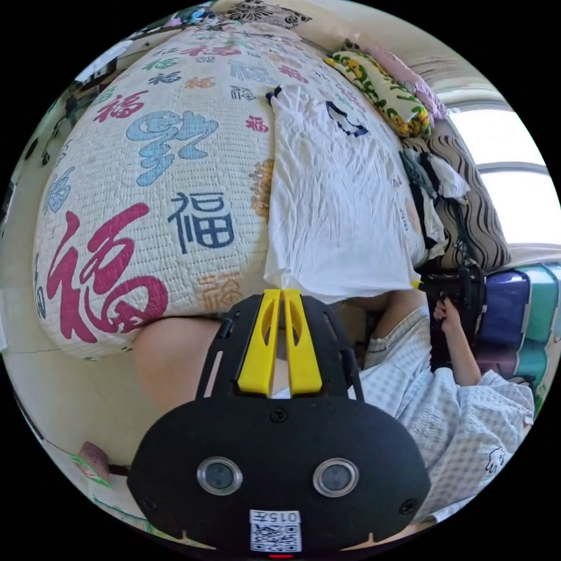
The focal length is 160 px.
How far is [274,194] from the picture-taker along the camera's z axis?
0.208 meters

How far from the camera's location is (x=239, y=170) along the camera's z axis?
187 mm

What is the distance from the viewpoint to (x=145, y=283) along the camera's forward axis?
13.3 cm

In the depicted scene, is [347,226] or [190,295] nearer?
[190,295]

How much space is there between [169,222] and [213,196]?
0.060 m

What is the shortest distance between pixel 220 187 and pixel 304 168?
0.156m

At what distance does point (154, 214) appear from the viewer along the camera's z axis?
0.136 metres

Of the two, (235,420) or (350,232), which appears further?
(350,232)

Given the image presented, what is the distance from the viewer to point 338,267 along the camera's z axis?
275 millimetres

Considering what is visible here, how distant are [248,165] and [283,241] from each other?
12.5 cm

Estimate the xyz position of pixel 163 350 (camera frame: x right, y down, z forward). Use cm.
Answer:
(-12.4, 6.7, 13.6)

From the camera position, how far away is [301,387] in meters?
0.060

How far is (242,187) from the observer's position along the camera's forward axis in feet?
0.621

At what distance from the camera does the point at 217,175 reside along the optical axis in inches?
6.70

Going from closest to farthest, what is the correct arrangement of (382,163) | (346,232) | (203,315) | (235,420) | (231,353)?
(235,420)
(231,353)
(203,315)
(346,232)
(382,163)

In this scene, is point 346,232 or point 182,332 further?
point 346,232

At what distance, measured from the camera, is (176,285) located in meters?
0.153

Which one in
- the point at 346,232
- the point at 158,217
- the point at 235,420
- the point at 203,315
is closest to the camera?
the point at 235,420

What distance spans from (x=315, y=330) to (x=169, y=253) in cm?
15.8

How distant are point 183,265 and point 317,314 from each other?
14.2 cm

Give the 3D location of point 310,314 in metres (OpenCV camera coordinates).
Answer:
(0.016, 0.017, 0.096)

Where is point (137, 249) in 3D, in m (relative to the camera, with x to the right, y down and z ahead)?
(-0.150, -0.037, 0.126)

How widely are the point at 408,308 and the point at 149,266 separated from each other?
554mm
